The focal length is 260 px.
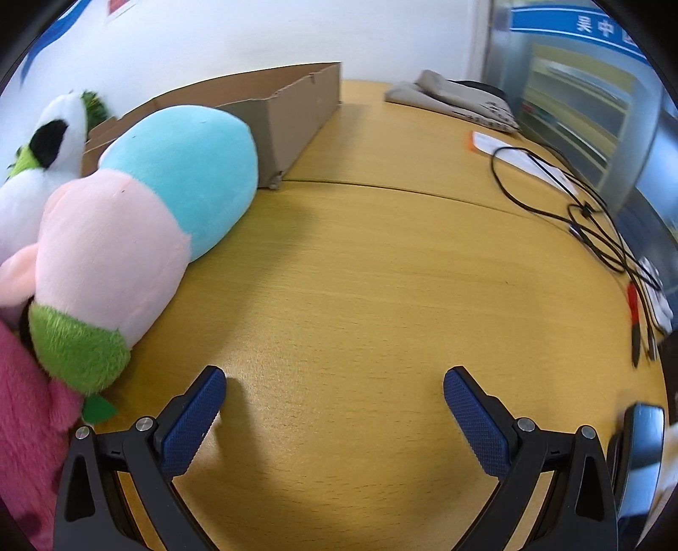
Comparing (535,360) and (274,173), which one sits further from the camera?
(274,173)

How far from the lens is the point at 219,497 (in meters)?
0.078

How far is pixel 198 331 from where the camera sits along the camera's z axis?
12.6 cm

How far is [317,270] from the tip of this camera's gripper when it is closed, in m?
0.055

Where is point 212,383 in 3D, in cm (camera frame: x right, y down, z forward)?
(-5.0, 3.7, 9.4)

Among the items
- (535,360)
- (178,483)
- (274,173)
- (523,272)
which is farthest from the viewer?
(274,173)

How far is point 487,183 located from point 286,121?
20.9cm

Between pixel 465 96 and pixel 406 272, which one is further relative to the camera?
pixel 465 96

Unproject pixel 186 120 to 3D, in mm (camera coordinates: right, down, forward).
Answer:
(-82, -95, 103)

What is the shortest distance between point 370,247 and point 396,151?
6.55 inches

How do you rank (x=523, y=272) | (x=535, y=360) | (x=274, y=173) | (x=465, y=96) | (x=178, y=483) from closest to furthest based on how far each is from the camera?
1. (x=178, y=483)
2. (x=535, y=360)
3. (x=523, y=272)
4. (x=274, y=173)
5. (x=465, y=96)

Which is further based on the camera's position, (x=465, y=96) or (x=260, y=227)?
(x=465, y=96)

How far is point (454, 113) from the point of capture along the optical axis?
0.392 m

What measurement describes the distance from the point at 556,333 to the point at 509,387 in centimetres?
6.0

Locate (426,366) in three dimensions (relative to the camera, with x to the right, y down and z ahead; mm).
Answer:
(43, 35, 115)

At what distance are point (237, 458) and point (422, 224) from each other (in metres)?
0.182

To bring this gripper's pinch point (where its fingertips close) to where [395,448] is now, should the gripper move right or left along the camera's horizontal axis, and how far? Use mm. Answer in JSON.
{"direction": "right", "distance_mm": 24}

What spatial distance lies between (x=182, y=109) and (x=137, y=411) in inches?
6.74

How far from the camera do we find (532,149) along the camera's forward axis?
1.139ft

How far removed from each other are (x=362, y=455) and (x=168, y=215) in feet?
0.451

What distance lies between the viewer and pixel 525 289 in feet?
0.465

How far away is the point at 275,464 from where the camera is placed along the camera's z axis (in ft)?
0.294

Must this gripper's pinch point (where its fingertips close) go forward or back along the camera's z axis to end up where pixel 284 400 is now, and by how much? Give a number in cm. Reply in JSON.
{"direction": "back", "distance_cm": 2.2}

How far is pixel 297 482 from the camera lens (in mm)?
85

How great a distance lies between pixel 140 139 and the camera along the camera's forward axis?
8.7cm

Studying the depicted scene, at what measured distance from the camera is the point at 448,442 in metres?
0.093

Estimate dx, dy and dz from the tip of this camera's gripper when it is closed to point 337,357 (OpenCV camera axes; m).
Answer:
(0.000, -0.006, -0.010)
